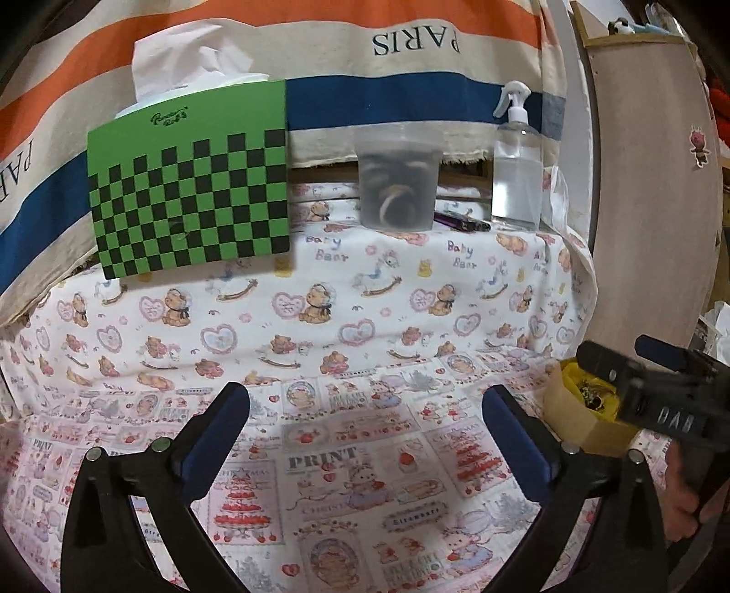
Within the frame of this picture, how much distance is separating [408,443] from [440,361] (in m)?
0.122

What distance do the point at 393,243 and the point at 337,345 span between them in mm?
111

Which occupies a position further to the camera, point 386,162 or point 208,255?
point 386,162

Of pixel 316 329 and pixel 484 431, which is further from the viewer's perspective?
pixel 316 329

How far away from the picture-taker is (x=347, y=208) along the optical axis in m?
0.323

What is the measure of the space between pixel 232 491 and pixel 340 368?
16.5 cm

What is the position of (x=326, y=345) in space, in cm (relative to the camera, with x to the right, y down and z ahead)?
(-3.5, 3.9, 26.6)

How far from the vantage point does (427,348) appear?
1.007 feet

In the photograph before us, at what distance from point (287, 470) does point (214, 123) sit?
9.99 inches

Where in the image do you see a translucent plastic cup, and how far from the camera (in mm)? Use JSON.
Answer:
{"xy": [397, 178], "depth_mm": 241}

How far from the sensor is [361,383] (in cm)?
27.0

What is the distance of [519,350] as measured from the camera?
0.323 meters

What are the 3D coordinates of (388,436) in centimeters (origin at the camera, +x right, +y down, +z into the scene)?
(2.1, 10.8, 21.0)

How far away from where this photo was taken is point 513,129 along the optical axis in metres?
0.260

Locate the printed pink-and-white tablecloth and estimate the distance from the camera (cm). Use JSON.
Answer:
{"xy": [346, 319], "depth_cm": 26.1}

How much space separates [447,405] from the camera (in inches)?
9.48

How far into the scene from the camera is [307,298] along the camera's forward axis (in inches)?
9.52

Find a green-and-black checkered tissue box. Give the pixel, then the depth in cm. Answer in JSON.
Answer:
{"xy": [191, 200], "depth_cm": 16.3}

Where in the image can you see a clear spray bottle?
(518, 168)

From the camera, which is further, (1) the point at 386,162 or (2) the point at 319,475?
(1) the point at 386,162

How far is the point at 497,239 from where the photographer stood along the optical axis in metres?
0.268
